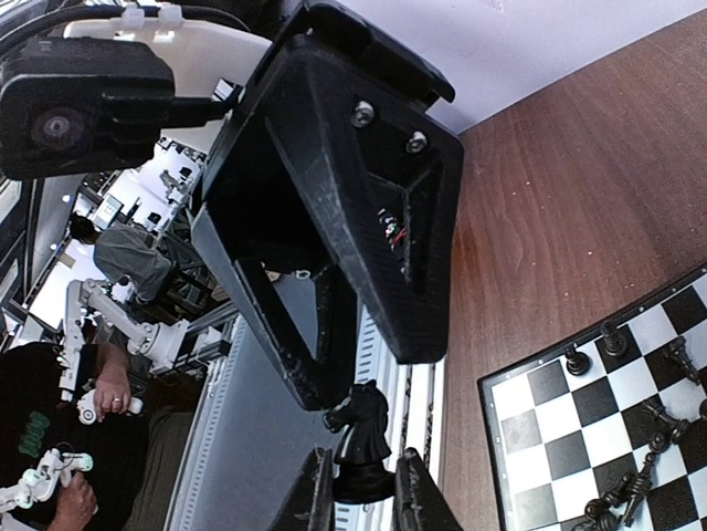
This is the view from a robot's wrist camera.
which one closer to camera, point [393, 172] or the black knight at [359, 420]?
The black knight at [359, 420]

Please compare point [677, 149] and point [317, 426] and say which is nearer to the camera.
Point [677, 149]

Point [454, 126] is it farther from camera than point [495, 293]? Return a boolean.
True

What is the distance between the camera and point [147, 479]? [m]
Approximately 0.709 metres

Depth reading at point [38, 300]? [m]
Approximately 2.337 metres

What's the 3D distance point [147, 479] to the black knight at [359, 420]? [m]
Approximately 0.940 metres

